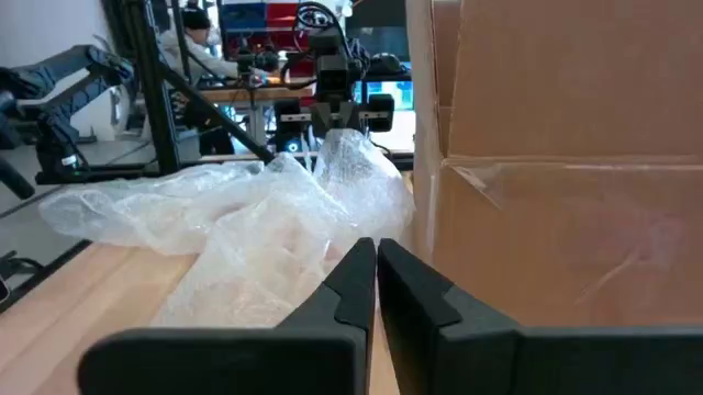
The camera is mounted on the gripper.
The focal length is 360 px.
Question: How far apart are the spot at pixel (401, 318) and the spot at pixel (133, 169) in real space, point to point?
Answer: 786 millimeters.

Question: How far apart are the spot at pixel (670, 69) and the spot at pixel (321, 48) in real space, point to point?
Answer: 482 millimeters.

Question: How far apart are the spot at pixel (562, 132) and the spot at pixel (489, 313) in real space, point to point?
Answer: 208 millimeters.

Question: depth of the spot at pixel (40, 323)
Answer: 376 millimeters.

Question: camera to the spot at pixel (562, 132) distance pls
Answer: 228 millimeters.

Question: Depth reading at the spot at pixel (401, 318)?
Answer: 77 millimeters.

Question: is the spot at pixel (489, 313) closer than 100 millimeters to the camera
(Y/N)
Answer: Y.

